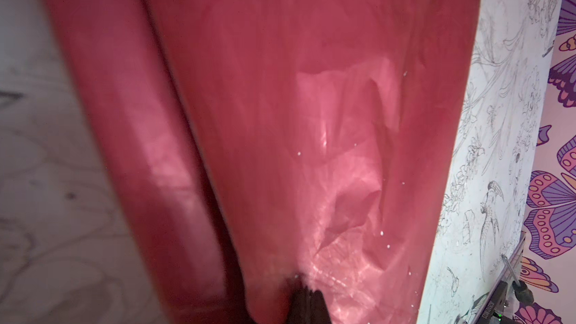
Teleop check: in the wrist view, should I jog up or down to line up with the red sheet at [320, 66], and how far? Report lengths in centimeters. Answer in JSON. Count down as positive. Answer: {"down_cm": -8.2}
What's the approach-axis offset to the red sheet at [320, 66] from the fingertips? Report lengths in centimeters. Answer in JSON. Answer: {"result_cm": 2.5}
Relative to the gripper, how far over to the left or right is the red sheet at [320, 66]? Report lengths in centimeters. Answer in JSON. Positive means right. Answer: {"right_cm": 0.5}
